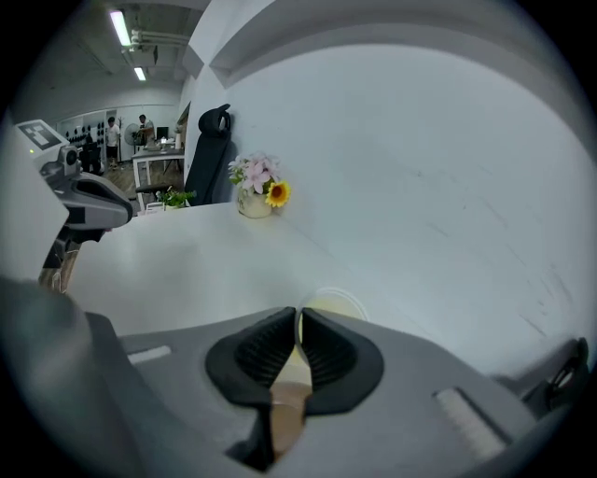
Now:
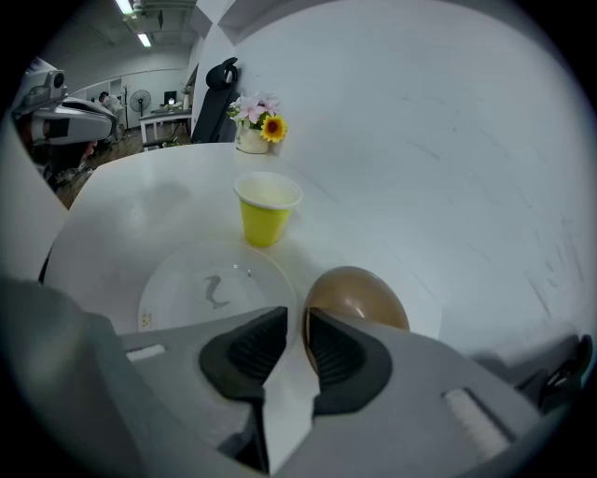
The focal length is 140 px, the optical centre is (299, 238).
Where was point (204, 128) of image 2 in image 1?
[199, 176]
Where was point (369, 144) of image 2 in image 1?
[382, 221]
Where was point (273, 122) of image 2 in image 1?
[278, 188]
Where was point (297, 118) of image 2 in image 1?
[301, 182]
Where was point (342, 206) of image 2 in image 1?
[355, 276]
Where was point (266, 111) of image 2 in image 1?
[270, 178]
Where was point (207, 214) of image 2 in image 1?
hidden
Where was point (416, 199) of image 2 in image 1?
[427, 272]
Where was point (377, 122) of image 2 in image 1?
[390, 199]
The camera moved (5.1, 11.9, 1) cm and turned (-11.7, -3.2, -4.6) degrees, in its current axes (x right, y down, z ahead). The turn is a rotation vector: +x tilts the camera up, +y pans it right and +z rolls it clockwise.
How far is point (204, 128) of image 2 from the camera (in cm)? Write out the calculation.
Same point in image 1: (199, 176)
Lens distortion: too large to triangulate
Depth ≈ 59.8 cm
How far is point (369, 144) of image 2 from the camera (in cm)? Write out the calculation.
Same point in image 1: (382, 221)
Lens distortion: too large to triangulate
Depth ≈ 24.1 cm
